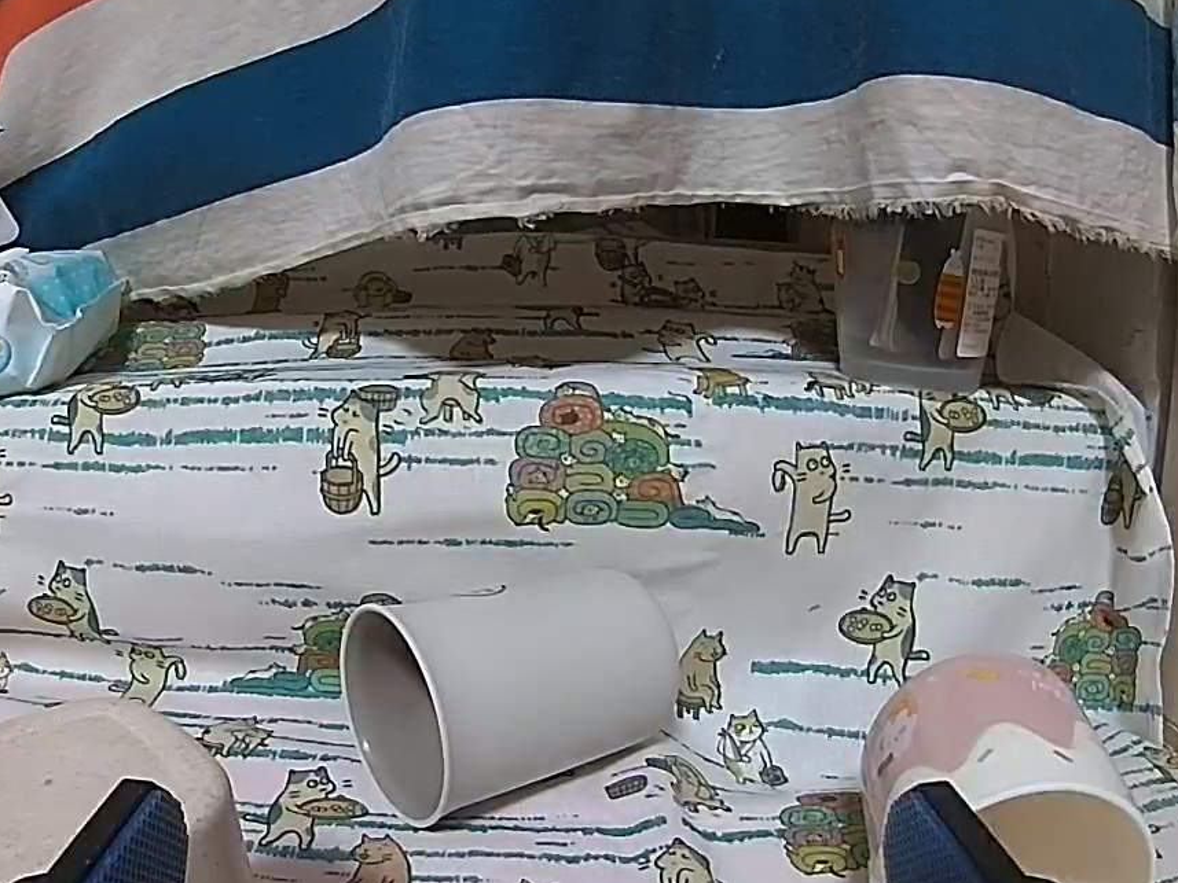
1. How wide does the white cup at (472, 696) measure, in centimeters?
about 6.9 centimeters
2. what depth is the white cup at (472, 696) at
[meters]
about 0.268 meters
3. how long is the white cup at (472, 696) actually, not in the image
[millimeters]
about 129 millimeters
